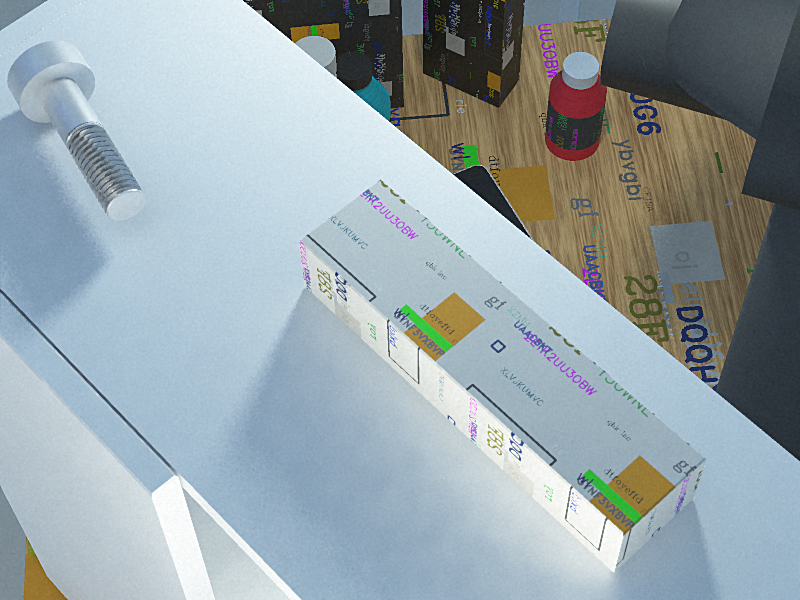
depth to the spot at pixel (53,155) (centimetres) ... 76
extra camera distance the bottle located at (575,108) compared to the spot at pixel (114,201) (centimetres) ... 63
the box located at (501,374) z-depth (centimetres) ... 65
the bolt located at (64,103) depth from viewpoint (centimetres) ... 74
range delta the spot at pixel (568,87) minus the spot at pixel (369,315) (centimetres) ... 66
